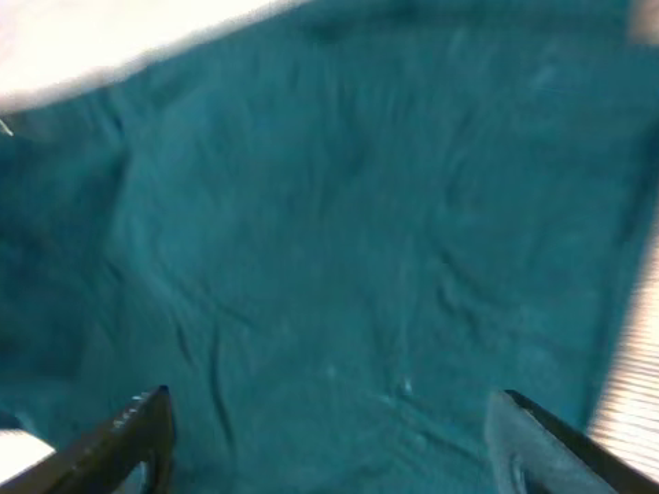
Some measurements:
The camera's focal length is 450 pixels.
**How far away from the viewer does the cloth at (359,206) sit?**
~8.4 in.

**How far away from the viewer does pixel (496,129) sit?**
~7.0 in.

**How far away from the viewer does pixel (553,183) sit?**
~6.5 in.

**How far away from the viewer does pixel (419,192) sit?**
~7.8 in.

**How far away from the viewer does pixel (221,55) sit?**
~10.8 in.

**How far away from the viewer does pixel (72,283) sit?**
~13.7 in.

